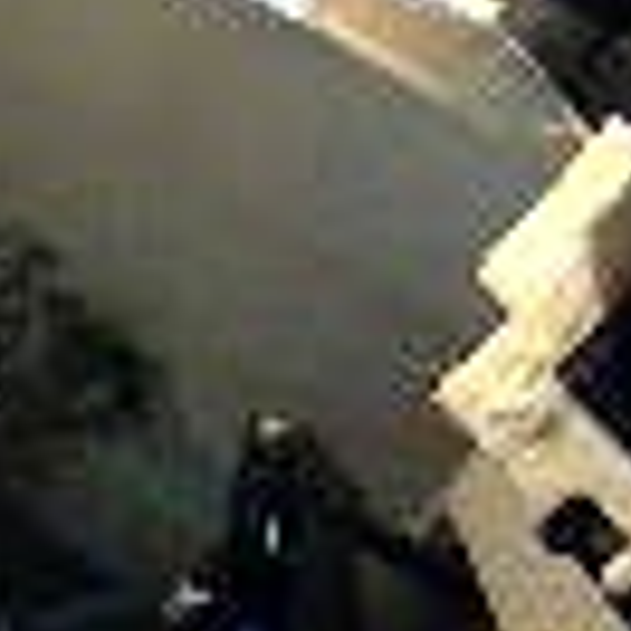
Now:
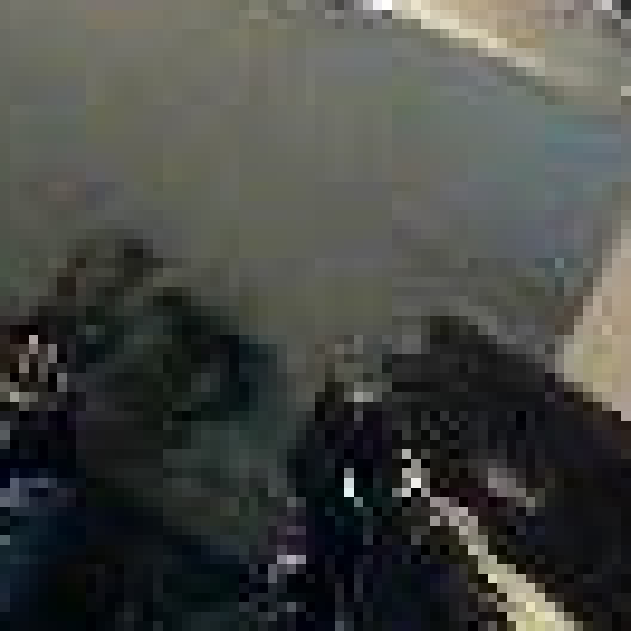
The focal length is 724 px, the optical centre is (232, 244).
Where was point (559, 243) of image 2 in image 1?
[455, 279]
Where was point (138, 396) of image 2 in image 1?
[22, 400]
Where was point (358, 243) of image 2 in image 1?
[264, 263]
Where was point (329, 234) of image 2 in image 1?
[235, 251]
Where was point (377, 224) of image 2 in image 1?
[285, 246]
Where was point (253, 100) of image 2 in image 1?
[171, 106]
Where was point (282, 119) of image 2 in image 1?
[199, 129]
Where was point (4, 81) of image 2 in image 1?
out of view
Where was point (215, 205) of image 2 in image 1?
[120, 210]
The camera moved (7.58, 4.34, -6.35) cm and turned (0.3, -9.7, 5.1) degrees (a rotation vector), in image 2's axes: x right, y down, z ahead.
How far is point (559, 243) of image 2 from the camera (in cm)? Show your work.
Same point in image 1: (455, 279)
Lens distortion: too large to triangulate
Depth ≈ 185.2 cm
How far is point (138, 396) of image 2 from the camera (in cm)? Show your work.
Same point in image 1: (22, 400)
Lens distortion: too large to triangulate
Depth ≈ 229.1 cm
